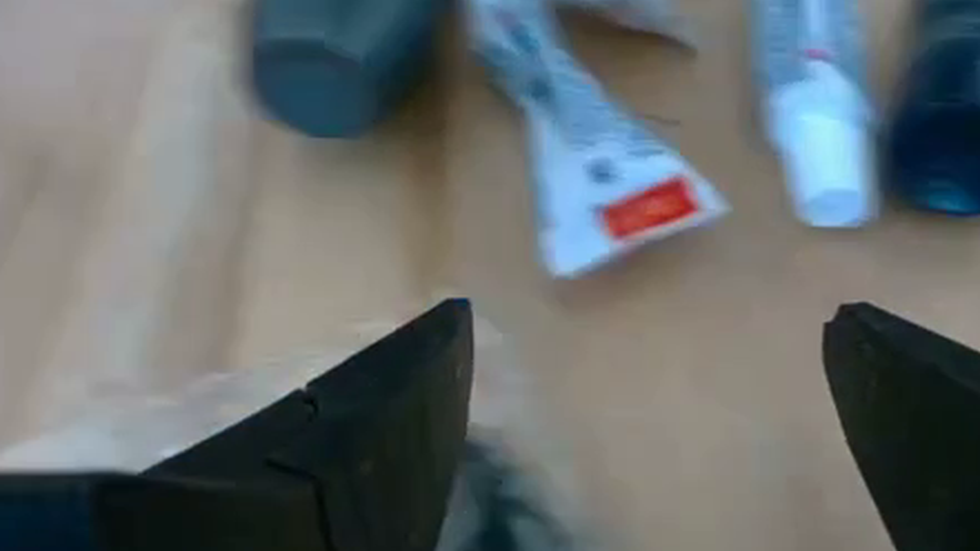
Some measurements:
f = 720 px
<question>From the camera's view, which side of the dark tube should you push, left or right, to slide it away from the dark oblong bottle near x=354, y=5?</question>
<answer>left</answer>
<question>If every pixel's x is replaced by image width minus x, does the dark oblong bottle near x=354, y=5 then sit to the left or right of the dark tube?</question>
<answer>right</answer>
